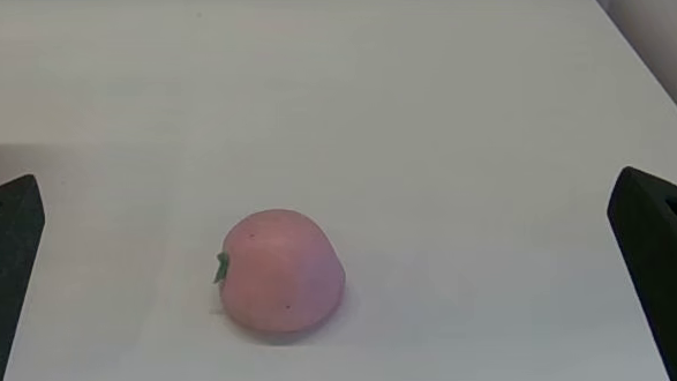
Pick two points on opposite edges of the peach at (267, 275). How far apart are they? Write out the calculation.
True span ≈ 6.1 cm
Opposite edges: (217, 275), (344, 275)
Span in pixels = 344 - 217 = 127 px
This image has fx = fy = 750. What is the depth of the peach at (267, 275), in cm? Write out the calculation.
Distance = focal length * true span / span in pixels = 750 * 6.1 / 127 = 36.0 cm
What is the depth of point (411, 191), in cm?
45.5
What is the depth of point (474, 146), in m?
0.49
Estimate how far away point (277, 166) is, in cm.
47.9
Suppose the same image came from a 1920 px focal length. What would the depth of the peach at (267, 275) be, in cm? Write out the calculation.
Distance = focal length * true span / span in pixels = 1920 * 6.1 / 127 = 92.2 cm
